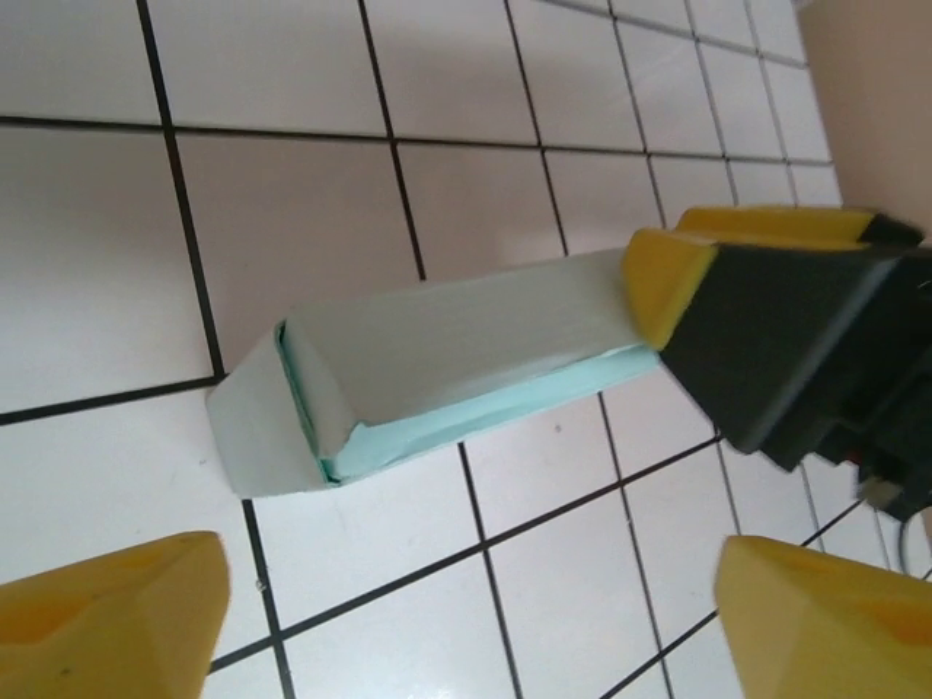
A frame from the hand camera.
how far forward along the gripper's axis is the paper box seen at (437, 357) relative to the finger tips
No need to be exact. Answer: 5 cm
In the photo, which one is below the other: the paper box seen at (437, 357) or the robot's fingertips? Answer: the robot's fingertips
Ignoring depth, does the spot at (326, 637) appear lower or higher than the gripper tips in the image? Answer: lower
